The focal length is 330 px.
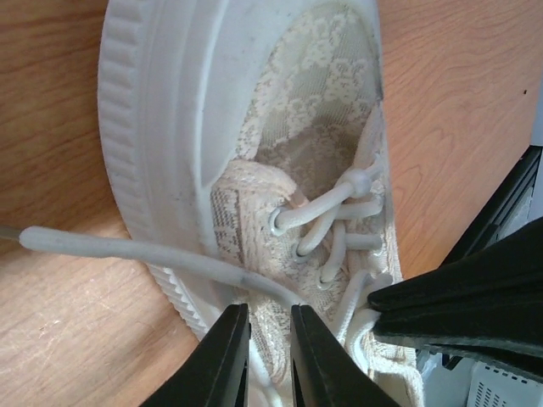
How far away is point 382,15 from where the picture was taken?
7.26 inches

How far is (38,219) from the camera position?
98 mm

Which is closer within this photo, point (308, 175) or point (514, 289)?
point (514, 289)

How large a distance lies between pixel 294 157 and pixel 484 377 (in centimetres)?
72.1

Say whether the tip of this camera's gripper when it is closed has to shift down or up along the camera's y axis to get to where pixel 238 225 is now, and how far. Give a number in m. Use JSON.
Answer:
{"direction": "up", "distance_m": 0.029}

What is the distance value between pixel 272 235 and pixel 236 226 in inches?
0.59

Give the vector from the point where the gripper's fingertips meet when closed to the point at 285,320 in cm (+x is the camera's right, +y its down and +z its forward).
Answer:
(0.5, 0.3, 1.2)

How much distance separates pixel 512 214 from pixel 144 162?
0.629 metres

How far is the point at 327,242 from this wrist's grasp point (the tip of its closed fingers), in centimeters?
3.4

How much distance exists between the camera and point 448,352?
0.343 ft

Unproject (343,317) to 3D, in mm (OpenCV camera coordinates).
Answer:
(24, 37, 108)

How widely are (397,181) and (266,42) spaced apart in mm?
194

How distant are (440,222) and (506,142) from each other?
0.191 metres

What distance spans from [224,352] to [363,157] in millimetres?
78

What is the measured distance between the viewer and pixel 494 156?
39.7 cm

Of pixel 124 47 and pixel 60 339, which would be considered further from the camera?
pixel 60 339

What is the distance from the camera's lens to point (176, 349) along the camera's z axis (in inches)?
5.67

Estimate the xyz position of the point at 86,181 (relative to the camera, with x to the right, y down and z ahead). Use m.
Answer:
(-0.057, -0.007, 0.104)

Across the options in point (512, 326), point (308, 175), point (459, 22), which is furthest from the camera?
point (459, 22)

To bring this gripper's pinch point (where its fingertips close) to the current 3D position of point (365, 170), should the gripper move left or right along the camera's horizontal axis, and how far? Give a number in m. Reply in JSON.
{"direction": "right", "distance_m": 0.032}

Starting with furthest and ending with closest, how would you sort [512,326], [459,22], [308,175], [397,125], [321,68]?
[459,22]
[397,125]
[308,175]
[321,68]
[512,326]

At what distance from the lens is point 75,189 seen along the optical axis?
102mm

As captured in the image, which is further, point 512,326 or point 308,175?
point 308,175

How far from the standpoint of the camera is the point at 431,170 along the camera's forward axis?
28.1 cm

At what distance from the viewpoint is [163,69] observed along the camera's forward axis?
75 mm

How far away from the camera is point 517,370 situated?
0.102m

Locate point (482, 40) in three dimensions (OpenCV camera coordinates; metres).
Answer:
(0.187, -0.144, 0.287)
